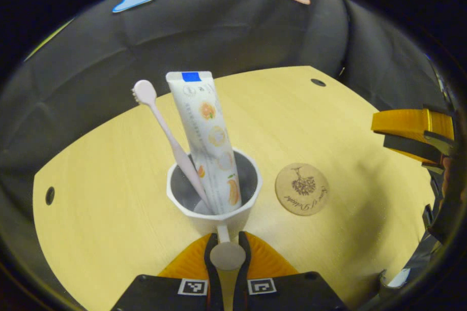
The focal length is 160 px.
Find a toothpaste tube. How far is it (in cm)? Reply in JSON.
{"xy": [190, 83], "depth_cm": 11.0}
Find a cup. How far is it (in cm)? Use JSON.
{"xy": [253, 180], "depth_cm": 16.5}
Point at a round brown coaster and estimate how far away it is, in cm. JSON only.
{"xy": [300, 182], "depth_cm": 24.8}
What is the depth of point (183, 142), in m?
0.308
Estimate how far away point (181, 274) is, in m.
0.074
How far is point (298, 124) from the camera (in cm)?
31.5
